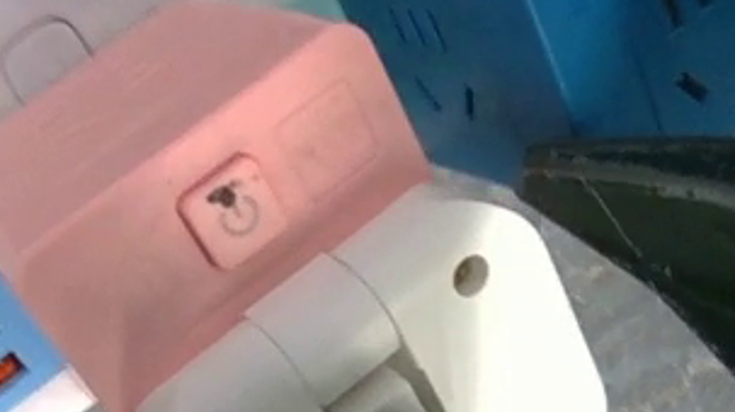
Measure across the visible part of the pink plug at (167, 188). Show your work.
Actual size: about 5.8 cm
Edges: (23, 302), (365, 34)
Apparent size = sqrt((365 - 23)^2 + (302 - 34)^2) = 434 px
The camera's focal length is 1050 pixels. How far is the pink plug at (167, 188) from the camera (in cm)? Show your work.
Depth = focal length * actual size / apparent size = 1050 * 5.8 / 434 = 14.0 cm
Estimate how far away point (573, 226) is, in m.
0.168
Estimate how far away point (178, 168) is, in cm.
13.7
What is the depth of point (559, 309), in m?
0.150
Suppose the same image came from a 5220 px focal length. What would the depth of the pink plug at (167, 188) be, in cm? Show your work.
Depth = focal length * actual size / apparent size = 5220 * 5.8 / 434 = 69.8 cm
